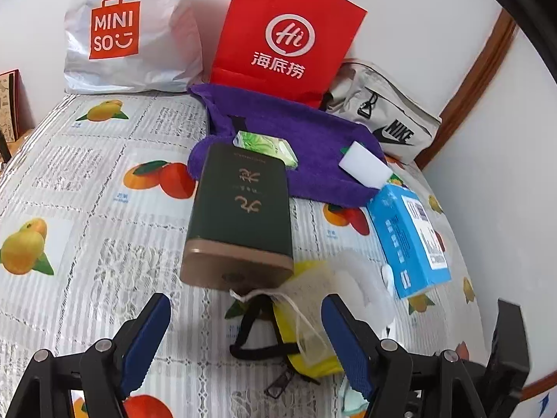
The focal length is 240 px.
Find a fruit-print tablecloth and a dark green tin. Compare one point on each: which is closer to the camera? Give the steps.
Fruit-print tablecloth: at (75, 197), depth ≈ 20.3 cm
Dark green tin: at (242, 213), depth ≈ 17.7 cm
Depths: 17.7 < 20.3
Closer: dark green tin
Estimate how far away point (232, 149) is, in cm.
21.4
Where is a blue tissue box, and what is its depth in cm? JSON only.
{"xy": [409, 236], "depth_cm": 25.4}
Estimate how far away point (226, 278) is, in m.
0.18
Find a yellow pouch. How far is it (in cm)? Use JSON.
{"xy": [322, 369], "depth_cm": 16.2}
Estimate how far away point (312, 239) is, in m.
0.27
